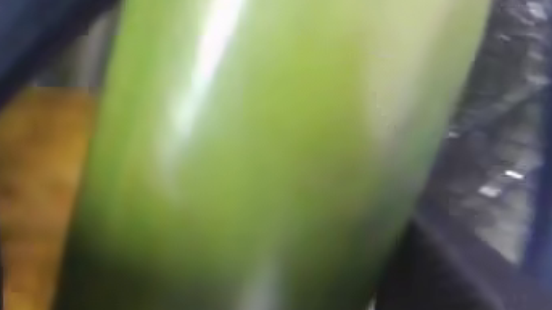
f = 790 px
Query: How do I reposition the tool tip sideways and up or down so it's aimed at the cucumber at pixel x=290, y=95 (cm)? A rough figure will do.
Result: right: 1cm; up: 4cm
